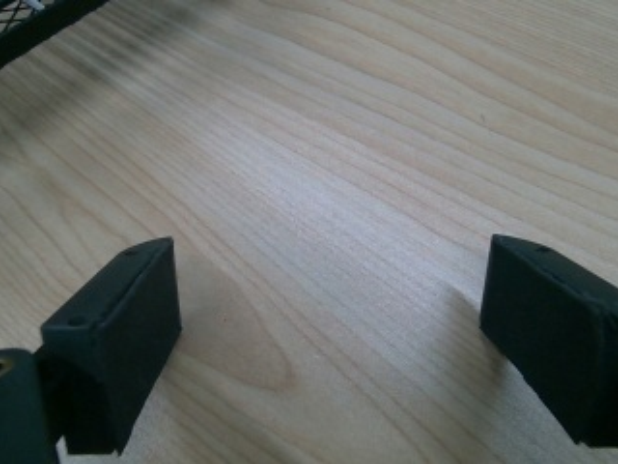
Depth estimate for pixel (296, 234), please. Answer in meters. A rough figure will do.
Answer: 0.12 m
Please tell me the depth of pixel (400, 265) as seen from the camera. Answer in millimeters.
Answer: 115 mm
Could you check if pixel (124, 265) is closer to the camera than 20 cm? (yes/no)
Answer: Yes
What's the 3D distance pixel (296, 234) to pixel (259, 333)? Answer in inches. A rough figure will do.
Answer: 1 in
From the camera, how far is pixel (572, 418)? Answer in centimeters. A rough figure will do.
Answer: 6 cm
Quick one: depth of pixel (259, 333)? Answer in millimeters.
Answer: 105 mm
